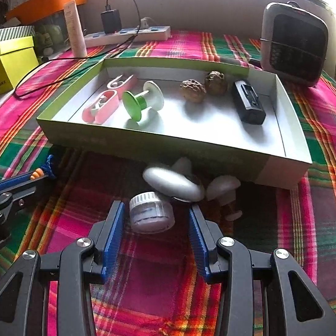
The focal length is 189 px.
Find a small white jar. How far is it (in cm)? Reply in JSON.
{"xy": [151, 212], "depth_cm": 10.5}
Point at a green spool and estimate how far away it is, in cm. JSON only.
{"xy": [139, 103], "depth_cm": 18.0}
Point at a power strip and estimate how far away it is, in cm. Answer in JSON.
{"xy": [127, 34], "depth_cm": 39.2}
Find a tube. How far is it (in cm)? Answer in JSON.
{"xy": [75, 30], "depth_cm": 31.5}
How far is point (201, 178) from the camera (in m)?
0.14
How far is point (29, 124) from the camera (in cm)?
22.3
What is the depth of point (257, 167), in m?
0.12
